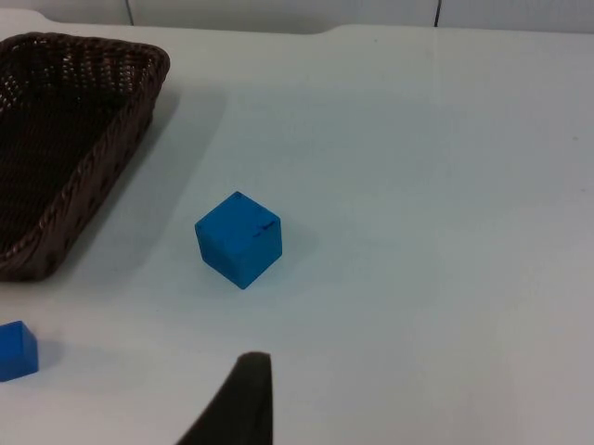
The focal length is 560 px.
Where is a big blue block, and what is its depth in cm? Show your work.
Position in the image: (238, 235)
Edge pixels: (214, 209), (267, 267)
Size in pixels = sqrt((267 - 214)^2 + (267 - 209)^2) = 79 px
True size: about 6.6 cm
Distance from the camera = focal length * true size / size in pixels = 560 * 6.6 / 79 = 46.8 cm
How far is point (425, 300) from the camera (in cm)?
45.7
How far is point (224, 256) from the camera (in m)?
0.445
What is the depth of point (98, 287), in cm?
47.2
